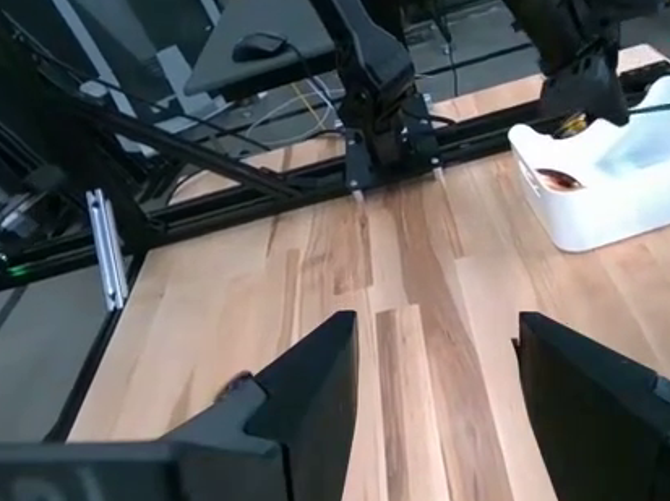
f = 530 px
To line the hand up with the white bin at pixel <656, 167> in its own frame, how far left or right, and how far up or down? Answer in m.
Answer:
0.215 right, then 0.046 down
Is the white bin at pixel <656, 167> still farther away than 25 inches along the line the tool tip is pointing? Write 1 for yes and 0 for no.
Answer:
0
